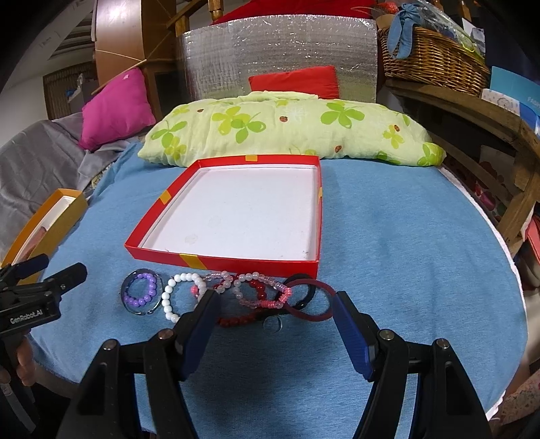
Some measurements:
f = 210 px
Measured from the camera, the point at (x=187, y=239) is 11in away.
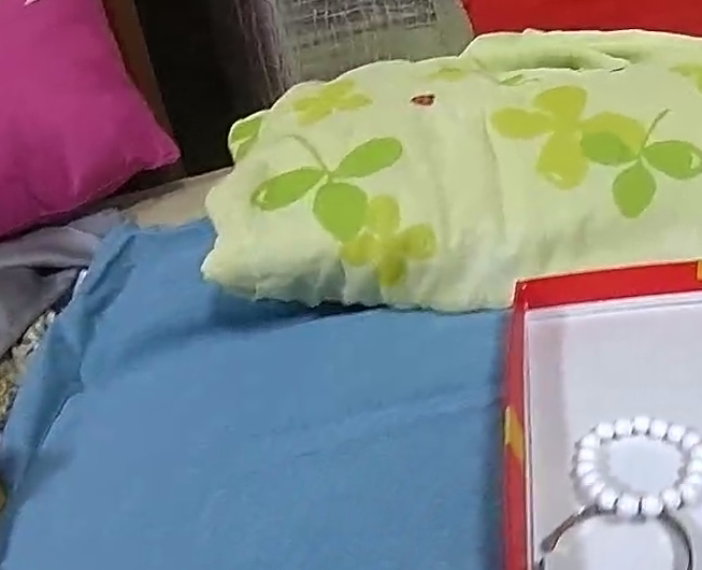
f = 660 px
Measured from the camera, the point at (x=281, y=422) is 16in away.
